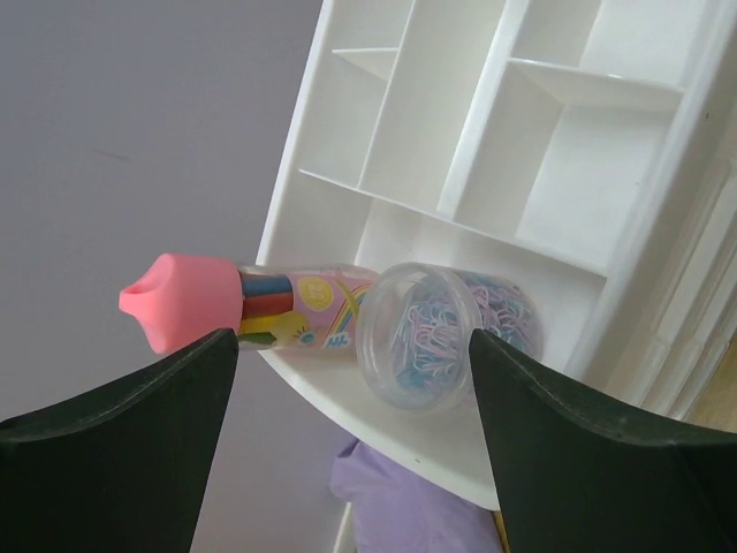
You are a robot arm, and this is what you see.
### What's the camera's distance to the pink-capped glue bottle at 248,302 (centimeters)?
19.7 cm from the camera.

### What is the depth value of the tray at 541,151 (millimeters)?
Looks like 196 mm.

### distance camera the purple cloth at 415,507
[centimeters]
I'd estimate 44.6 cm.

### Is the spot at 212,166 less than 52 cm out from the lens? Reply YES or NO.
YES.

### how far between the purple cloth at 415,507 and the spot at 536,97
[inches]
Close to 15.7 in.

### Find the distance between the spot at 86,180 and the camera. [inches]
It's roughly 11.3 in from the lens.

